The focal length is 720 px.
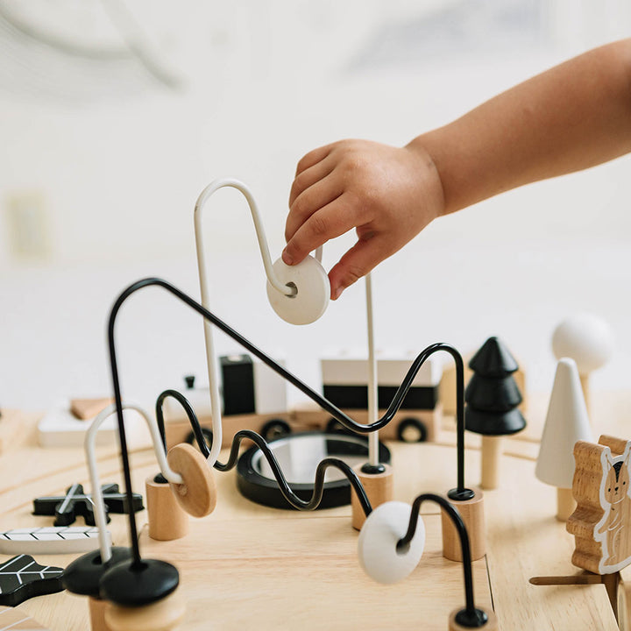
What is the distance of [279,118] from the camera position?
1.55 meters

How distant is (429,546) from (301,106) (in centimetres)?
125

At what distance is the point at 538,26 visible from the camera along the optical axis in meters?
1.49

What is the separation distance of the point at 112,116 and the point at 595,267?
1114 millimetres

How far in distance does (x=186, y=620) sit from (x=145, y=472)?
0.82 feet

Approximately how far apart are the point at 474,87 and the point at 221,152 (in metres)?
0.56

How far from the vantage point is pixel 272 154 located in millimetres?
1553

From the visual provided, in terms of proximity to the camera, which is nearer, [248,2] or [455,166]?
[455,166]

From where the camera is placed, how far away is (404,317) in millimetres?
1490

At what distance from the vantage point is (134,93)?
1.57 metres

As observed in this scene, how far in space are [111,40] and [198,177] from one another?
1.12 feet

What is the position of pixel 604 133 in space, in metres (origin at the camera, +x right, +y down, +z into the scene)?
(0.18, -0.11, 0.44)

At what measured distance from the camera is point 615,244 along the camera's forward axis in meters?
1.56

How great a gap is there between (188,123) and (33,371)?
2.05 feet

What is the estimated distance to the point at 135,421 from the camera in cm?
75

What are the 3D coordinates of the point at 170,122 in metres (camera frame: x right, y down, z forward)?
(-0.32, -0.43, 1.58)

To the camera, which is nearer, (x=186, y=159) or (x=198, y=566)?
(x=198, y=566)

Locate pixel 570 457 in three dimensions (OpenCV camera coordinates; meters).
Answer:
(0.17, 0.10, 0.48)

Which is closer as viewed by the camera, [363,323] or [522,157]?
[522,157]

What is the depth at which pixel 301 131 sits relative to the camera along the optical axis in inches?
60.9

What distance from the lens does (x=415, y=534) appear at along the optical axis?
13.0 inches
